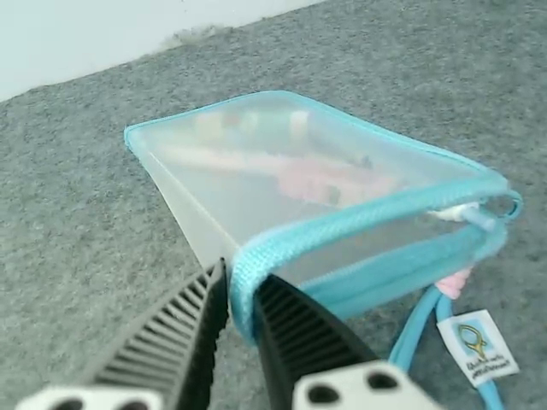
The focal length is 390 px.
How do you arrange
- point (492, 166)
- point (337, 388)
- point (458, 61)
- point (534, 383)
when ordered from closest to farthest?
point (337, 388)
point (534, 383)
point (492, 166)
point (458, 61)

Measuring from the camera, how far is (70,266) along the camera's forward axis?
8.81 inches

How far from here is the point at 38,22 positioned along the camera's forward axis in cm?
30.5

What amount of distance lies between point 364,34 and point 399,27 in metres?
0.03

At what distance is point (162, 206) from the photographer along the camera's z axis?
23.9cm

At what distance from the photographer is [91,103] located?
0.32m

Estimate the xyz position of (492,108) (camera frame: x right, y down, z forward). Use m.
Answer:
(0.137, -0.063, 0.242)

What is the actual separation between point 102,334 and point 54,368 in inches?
1.05

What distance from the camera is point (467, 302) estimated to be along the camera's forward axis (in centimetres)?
17.7

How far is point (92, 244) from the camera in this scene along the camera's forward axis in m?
0.23

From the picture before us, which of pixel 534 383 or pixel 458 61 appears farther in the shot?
pixel 458 61

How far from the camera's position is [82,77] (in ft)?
1.12

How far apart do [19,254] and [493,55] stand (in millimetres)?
338

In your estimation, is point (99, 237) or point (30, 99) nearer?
point (99, 237)

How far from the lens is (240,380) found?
17.4 centimetres

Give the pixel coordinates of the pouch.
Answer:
(300,188)

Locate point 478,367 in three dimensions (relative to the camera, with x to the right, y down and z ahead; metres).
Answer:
(0.085, 0.066, 0.161)

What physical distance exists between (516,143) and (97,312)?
251 millimetres
